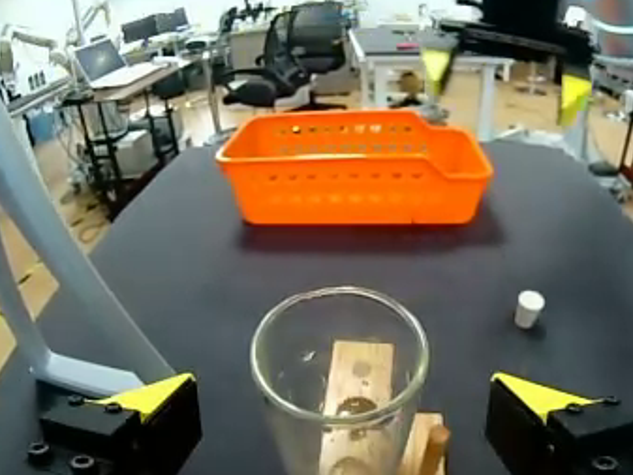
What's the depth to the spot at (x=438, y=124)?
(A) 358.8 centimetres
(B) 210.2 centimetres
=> (B) 210.2 centimetres
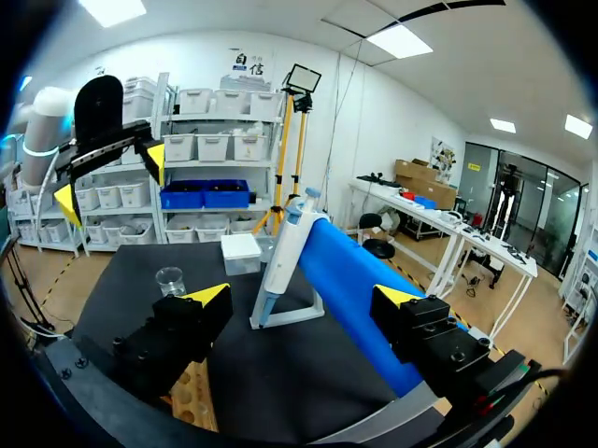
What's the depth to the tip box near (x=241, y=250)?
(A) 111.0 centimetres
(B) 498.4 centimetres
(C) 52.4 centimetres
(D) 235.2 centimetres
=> (C) 52.4 centimetres
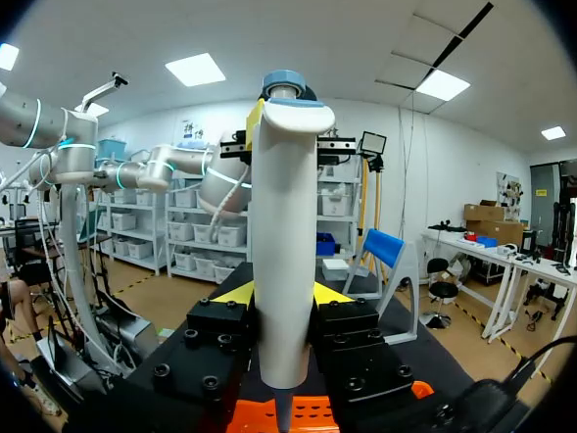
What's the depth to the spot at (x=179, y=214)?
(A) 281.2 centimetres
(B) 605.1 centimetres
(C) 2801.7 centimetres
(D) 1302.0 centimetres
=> (A) 281.2 centimetres
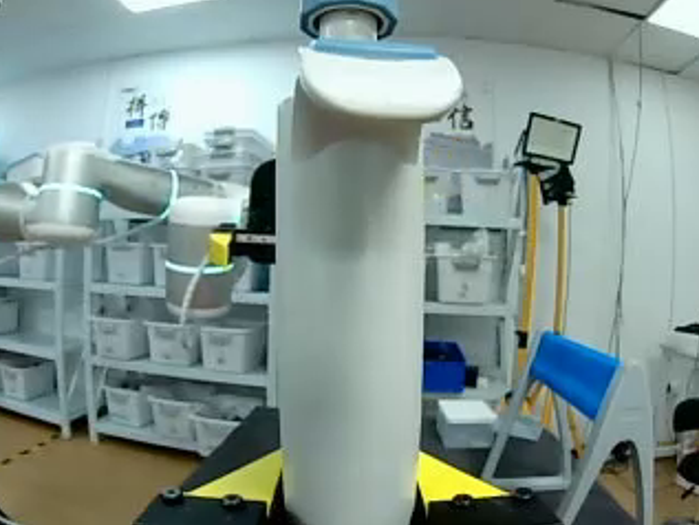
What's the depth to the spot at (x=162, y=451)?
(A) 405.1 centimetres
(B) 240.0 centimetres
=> (B) 240.0 centimetres
